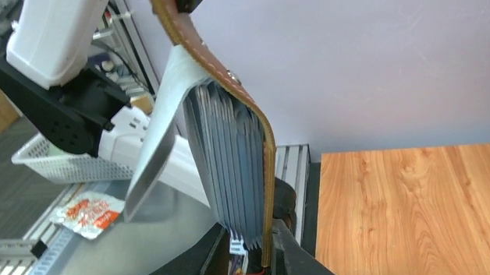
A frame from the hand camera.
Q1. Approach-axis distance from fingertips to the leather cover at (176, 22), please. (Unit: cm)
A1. That'd be 3.2 cm.

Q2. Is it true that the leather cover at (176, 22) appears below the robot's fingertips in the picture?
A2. No.

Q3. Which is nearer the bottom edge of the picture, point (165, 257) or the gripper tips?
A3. Point (165, 257) is nearer the bottom of the picture than the gripper tips.

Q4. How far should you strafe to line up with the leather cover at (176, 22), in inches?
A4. It's 0.9 in to the left.

